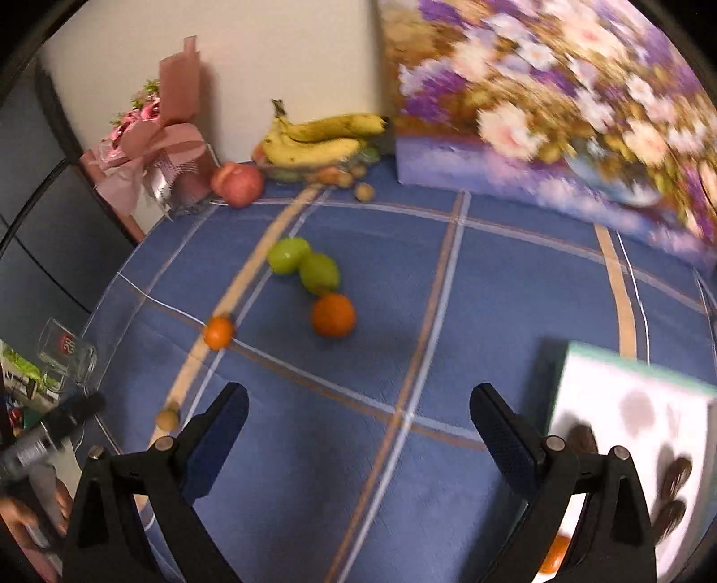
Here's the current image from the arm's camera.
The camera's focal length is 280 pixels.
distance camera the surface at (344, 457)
Around 0.193 m
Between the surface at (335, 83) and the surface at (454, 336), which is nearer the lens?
The surface at (454, 336)
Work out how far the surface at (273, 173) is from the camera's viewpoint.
Around 0.408 m
